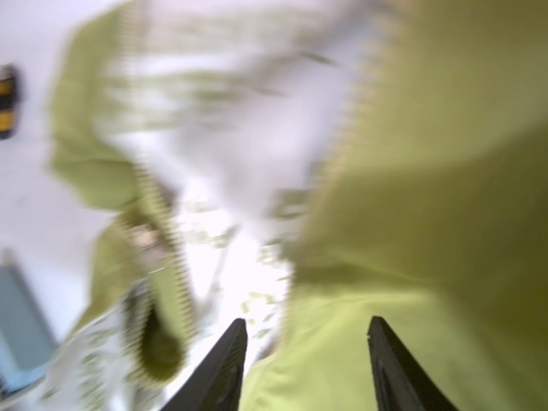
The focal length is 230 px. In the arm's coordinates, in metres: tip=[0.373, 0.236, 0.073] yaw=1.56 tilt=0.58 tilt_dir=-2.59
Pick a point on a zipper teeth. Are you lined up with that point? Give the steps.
Zipper teeth: at (152, 196)
Spot straight below the gripper: (334, 284)
Gap right in the image ≈ -0.112 m
Gap up in the image ≈ 0.054 m
Image right, in the arm's axes = (cos(yaw), sin(yaw)) = (cos(1.56), sin(1.56)) = (0.011, 1.000)
Image up, in the arm's axes = (-sin(yaw), cos(yaw)) = (-1.000, 0.011)
Move = gap right × image right + gap up × image up = -0.112 × (0.011, 1.000) + 0.054 × (-1.000, 0.011) = (-0.055, -0.111) m
Goal = tip + move = (0.373, 0.236) + (-0.055, -0.111) = (0.318, 0.125) m
Distance to move = √((-0.055)² + (-0.111)²) = 0.124 m
Lined up (within 0.02 m)? 0.124 ≥ 0.02, so no
